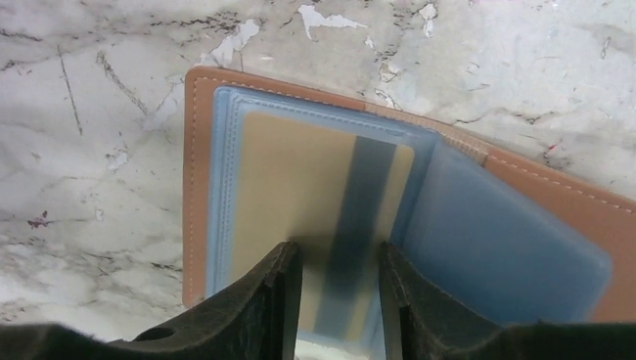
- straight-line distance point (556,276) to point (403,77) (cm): 7
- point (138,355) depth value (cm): 4
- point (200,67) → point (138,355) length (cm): 12
